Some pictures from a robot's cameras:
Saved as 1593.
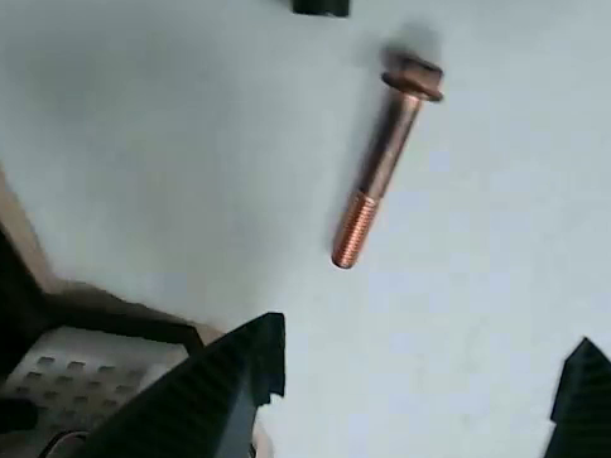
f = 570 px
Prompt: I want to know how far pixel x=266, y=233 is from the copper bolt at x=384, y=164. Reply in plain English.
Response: About 0.048 m, straight-line.

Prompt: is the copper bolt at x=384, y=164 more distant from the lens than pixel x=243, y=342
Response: yes

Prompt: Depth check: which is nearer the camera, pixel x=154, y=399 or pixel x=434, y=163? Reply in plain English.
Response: pixel x=154, y=399

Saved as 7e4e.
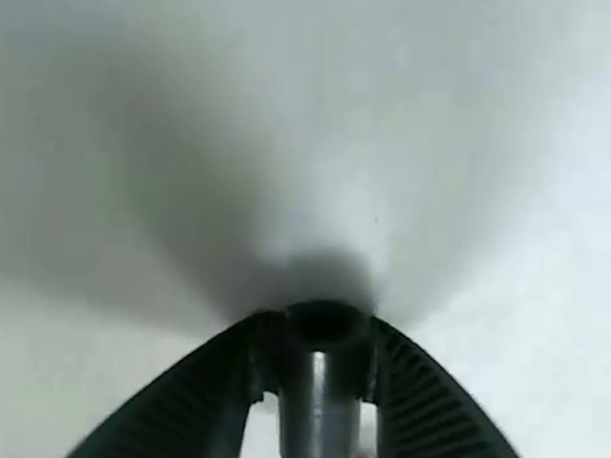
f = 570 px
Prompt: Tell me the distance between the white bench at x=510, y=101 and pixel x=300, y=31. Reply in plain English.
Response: It's about 0.039 m.

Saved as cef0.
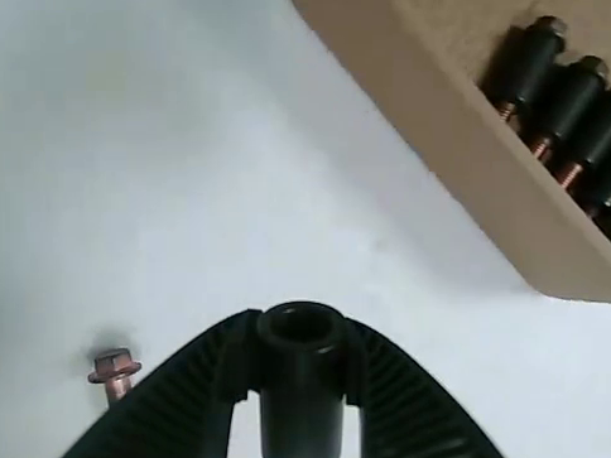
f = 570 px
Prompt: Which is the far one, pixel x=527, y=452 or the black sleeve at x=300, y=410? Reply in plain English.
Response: The farther one is pixel x=527, y=452.

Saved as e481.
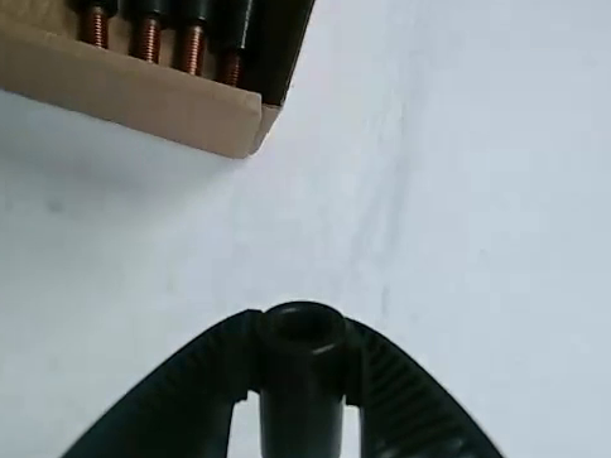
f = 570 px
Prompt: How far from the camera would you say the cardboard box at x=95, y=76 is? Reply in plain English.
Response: About 0.221 m from the camera.

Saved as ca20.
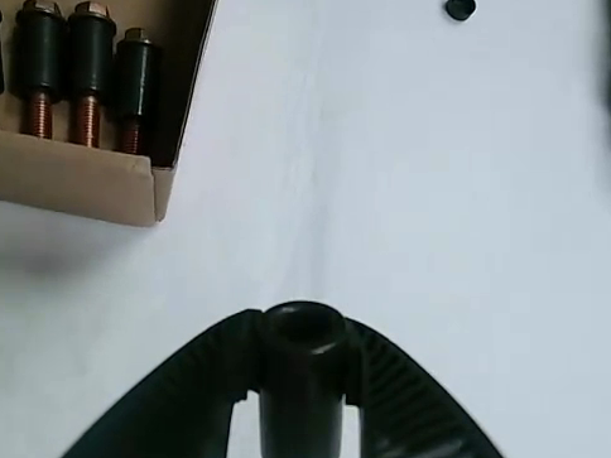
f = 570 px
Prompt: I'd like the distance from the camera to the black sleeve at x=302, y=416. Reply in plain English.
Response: It's 0.125 m away.

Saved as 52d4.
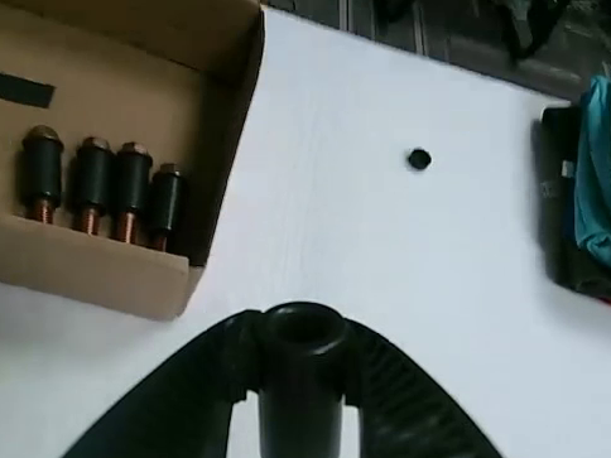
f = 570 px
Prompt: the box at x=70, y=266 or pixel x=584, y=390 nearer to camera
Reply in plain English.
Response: The closer one is the box at x=70, y=266.

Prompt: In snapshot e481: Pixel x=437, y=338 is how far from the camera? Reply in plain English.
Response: Depth: 0.261 m.

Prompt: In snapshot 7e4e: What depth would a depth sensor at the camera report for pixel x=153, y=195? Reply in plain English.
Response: Its depth is about 0.112 m.

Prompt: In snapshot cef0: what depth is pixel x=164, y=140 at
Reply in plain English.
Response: I'd say 0.236 m.

